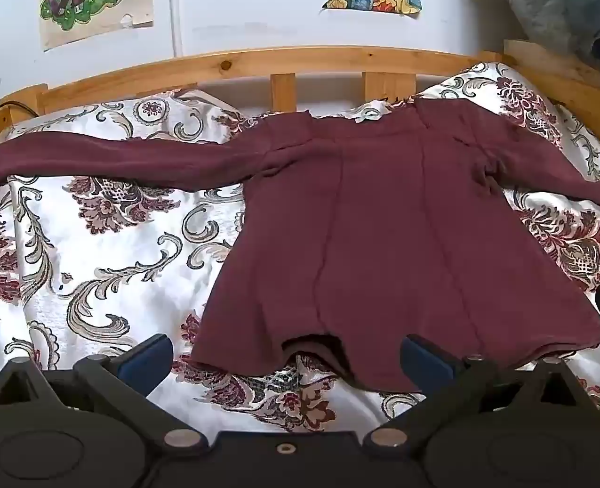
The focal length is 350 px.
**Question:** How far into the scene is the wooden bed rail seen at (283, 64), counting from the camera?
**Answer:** 24.1 inches

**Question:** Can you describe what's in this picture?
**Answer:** A long-sleeved maroon garment is spread out on a white patterned bedspread in front of a curved wooden headboard, with a black gripper at the bottom of the view.

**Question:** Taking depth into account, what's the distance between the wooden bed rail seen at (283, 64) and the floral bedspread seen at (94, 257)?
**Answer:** 19.5 inches

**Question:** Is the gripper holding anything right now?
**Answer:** No, its jaws are open with nothing held between them.

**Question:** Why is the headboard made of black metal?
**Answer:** It isn't black metal; the headboard is light brown wood.

